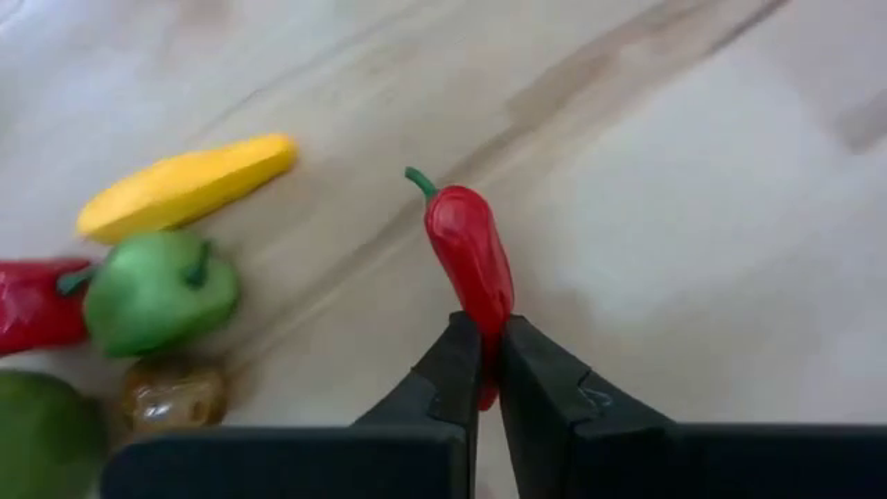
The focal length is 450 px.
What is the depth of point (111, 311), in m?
0.108
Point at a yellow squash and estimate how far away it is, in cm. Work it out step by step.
Pixel: (183, 183)
Opposite edges: (76, 224), (298, 150)
Apparent size = sqrt((298 - 76)**2 + (224 - 150)**2) = 234 px
Physical size ~ 6.3 cm
Distance from the camera = focal length * physical size / apparent size = 450 * 6.3 / 234 = 12.1 cm
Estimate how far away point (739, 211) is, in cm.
11.8
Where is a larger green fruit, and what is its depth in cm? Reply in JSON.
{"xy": [43, 444], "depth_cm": 10.7}
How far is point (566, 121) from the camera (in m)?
0.123
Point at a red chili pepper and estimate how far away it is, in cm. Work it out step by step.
Pixel: (471, 255)
Opposite edges: (453, 286), (509, 269)
Apparent size = sqrt((509 - 453)**2 + (286 - 269)**2) = 59 px
Physical size ~ 1.4 cm
Distance from the camera = focal length * physical size / apparent size = 450 * 1.4 / 59 = 10.7 cm
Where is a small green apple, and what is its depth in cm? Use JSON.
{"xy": [155, 290], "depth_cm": 10.8}
